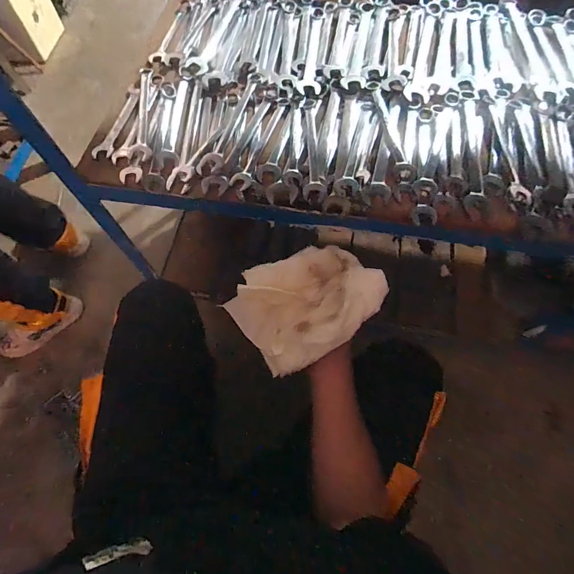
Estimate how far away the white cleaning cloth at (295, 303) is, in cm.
55.0
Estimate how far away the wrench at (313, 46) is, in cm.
75.2
